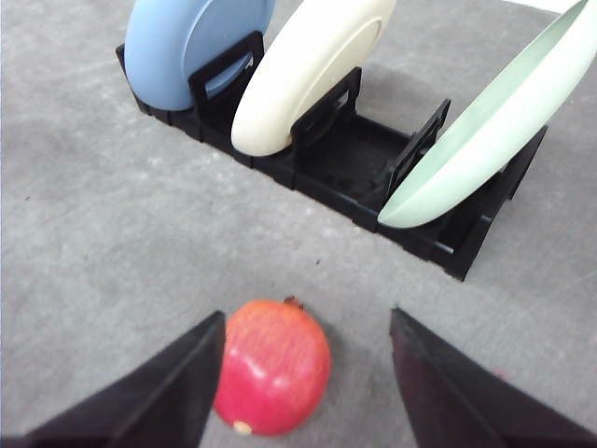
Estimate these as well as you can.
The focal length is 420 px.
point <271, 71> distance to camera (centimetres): 29
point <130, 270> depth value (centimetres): 36
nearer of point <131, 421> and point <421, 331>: point <131, 421>
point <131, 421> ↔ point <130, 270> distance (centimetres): 31
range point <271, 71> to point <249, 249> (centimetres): 15
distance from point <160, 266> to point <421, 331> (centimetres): 30
